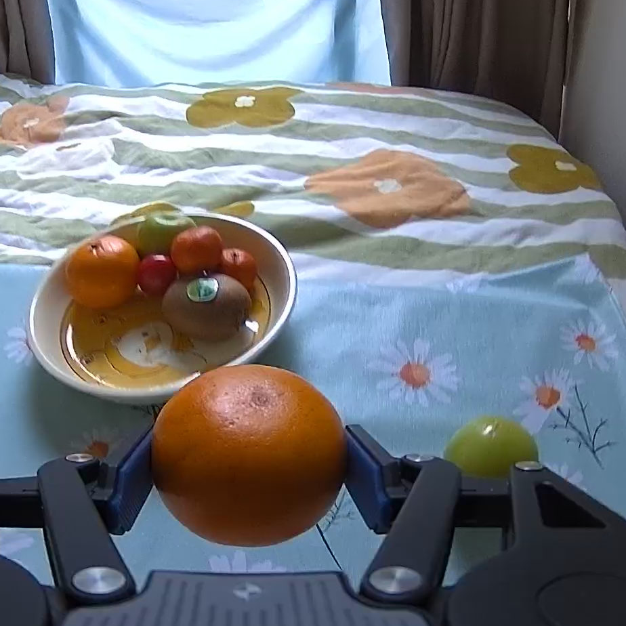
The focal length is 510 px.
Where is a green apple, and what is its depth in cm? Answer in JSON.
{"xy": [164, 226], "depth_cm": 38.6}
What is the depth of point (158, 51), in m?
1.505
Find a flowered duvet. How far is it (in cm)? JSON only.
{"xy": [383, 186], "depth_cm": 84.2}
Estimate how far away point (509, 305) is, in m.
0.371
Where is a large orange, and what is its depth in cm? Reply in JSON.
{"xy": [247, 446], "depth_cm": 11.1}
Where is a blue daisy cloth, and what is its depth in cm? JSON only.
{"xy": [537, 345], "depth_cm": 33.7}
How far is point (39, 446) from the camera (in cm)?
30.8
